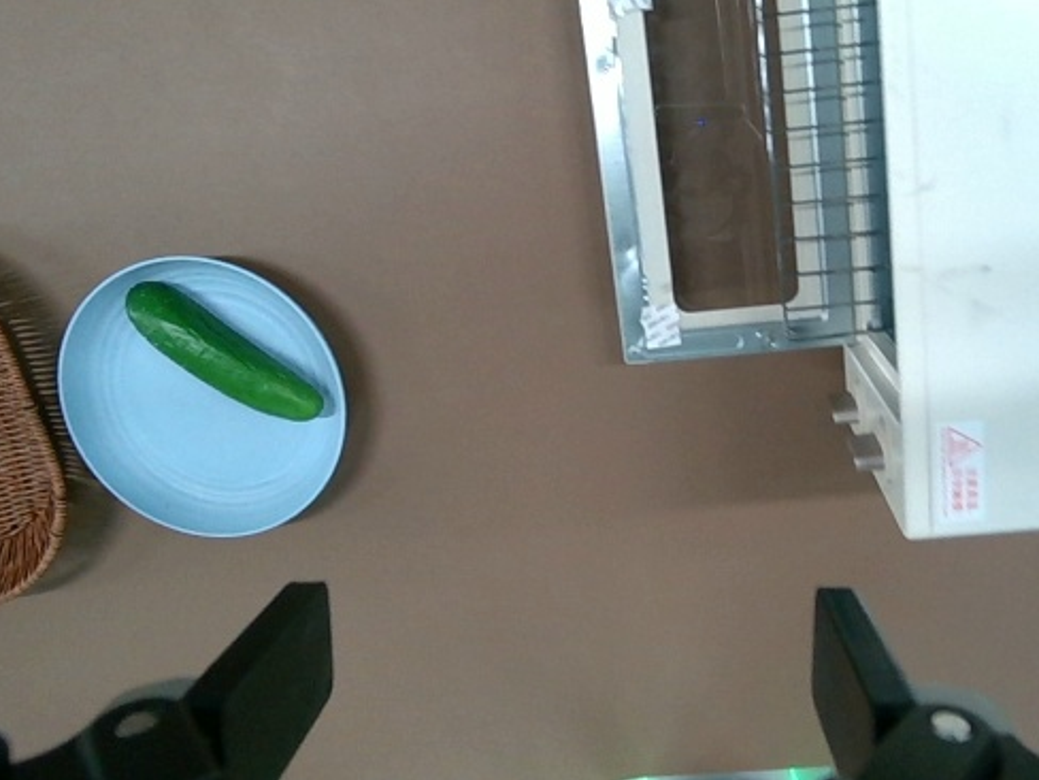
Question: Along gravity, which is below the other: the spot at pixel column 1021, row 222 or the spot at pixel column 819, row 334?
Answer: spot at pixel column 819, row 334

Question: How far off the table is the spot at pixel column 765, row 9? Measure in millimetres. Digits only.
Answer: 0

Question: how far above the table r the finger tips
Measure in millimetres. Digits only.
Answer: 461

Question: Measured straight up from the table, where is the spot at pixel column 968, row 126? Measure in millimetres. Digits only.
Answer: 208

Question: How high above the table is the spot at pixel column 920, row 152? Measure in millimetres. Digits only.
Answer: 207

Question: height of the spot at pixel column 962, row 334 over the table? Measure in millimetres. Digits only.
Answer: 207

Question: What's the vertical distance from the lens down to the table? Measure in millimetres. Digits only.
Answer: 599

